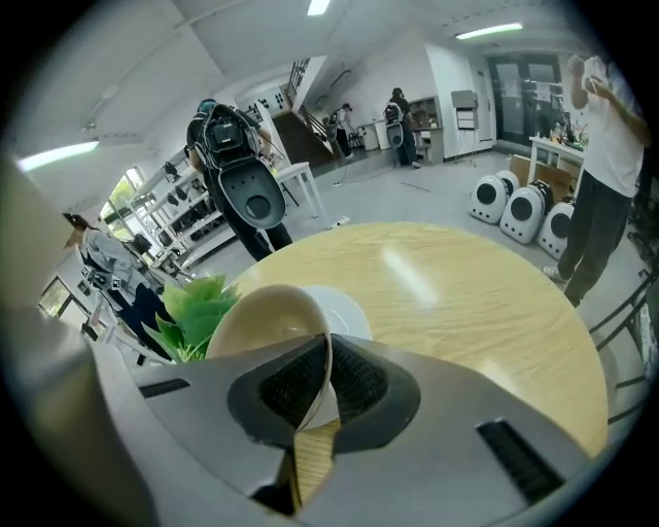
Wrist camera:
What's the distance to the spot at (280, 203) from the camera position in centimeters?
~90.1 cm.
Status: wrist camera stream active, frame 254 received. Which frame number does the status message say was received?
Frame 254
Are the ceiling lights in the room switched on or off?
Switched on
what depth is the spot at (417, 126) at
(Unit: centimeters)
~218.4 cm.
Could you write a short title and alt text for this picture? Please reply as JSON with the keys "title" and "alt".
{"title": "Gripper at a Round Table", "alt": "Fisheye view of a gripper over a round wooden table in a bright workshop, with several people standing in the background."}
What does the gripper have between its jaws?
A beige cup or bowl, by its rim
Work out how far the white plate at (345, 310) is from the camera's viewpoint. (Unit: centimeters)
~16.2 cm.
